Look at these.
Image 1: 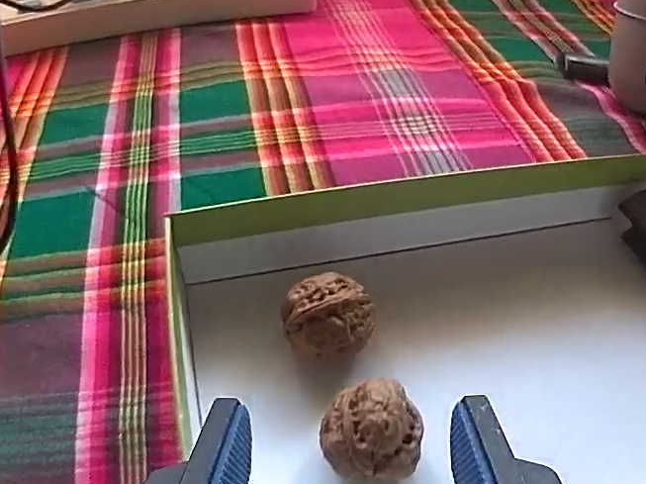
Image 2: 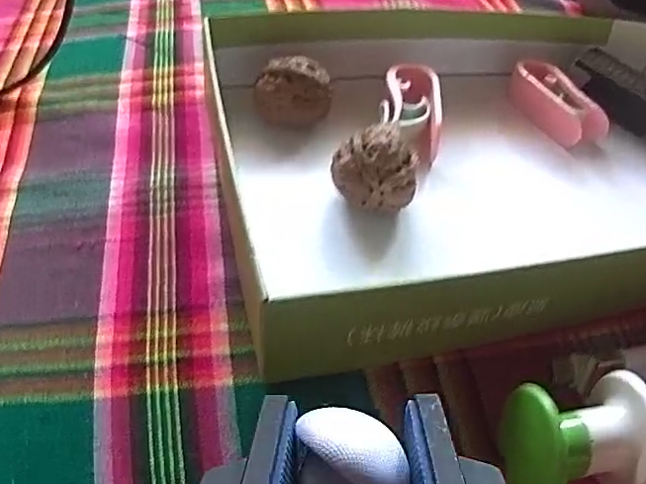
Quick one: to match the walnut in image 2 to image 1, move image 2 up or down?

down

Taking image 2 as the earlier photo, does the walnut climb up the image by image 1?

no

